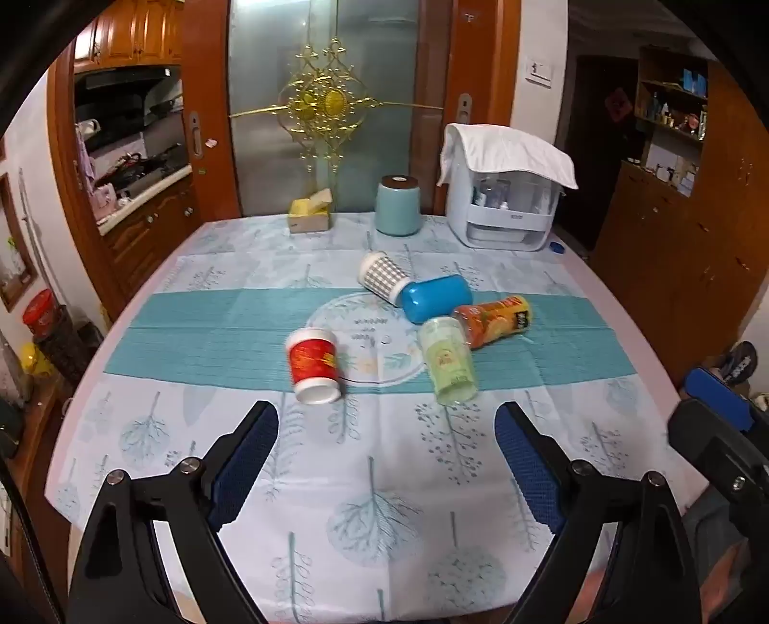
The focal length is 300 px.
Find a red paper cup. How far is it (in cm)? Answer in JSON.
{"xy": [311, 347], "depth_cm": 34.4}
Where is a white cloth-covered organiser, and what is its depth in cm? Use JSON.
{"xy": [535, 167], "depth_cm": 50.5}
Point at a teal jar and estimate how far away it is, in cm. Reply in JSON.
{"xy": [399, 217], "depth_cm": 66.6}
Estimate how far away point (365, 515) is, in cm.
25.9
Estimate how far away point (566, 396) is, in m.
0.374
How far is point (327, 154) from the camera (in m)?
0.721
